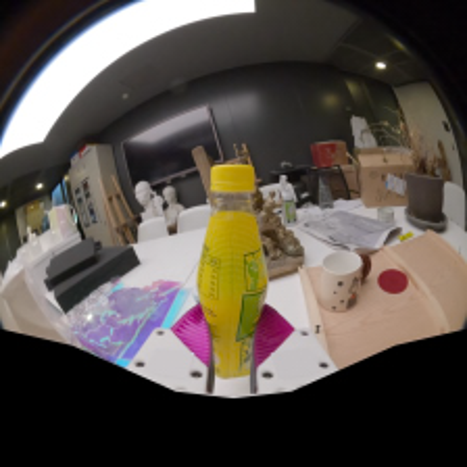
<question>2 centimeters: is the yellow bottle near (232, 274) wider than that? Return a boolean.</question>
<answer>true</answer>
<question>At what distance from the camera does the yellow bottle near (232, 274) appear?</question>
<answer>Estimated at 0.100 meters.</answer>
